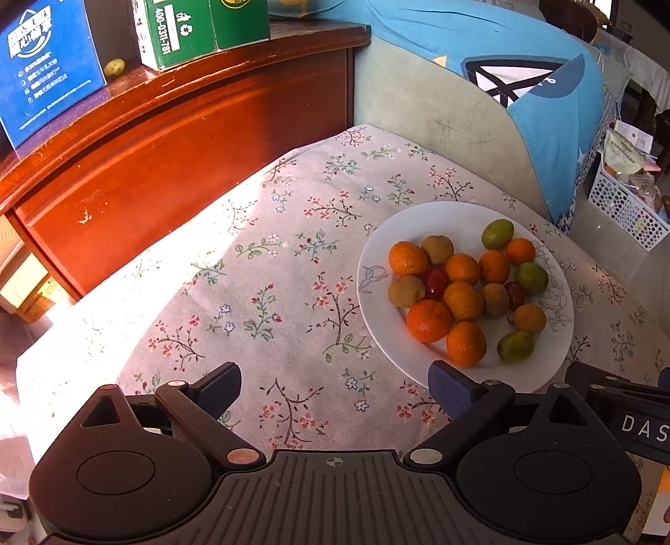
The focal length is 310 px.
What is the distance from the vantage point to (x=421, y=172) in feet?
1.145

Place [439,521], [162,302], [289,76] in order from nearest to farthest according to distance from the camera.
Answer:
[439,521], [162,302], [289,76]

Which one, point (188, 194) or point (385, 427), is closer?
point (385, 427)

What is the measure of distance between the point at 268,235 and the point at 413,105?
25.2cm

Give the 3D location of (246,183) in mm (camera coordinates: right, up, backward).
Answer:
(-108, 128, -350)

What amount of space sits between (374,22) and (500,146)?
9.03 inches

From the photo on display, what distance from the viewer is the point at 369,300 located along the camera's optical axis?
0.243m

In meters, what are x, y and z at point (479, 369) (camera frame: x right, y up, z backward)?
(0.108, -0.060, -0.213)

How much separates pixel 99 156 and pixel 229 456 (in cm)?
29.3

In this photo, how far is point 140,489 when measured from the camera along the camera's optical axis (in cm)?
4.2

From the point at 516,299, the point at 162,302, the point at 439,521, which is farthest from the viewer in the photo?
the point at 162,302

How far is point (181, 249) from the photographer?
0.297 metres

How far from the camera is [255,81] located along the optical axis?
0.906ft

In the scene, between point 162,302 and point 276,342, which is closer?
point 276,342

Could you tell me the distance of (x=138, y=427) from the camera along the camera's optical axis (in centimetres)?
6.2

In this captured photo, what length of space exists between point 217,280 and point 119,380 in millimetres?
132

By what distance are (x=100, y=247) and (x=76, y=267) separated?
0.037m

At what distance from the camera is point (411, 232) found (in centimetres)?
28.5

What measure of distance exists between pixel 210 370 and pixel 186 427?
172 mm

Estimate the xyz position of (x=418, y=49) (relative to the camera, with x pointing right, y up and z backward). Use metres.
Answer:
(0.098, 0.284, -0.281)

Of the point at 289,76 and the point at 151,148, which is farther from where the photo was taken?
the point at 289,76

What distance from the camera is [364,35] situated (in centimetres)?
30.8

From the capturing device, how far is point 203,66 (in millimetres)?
213
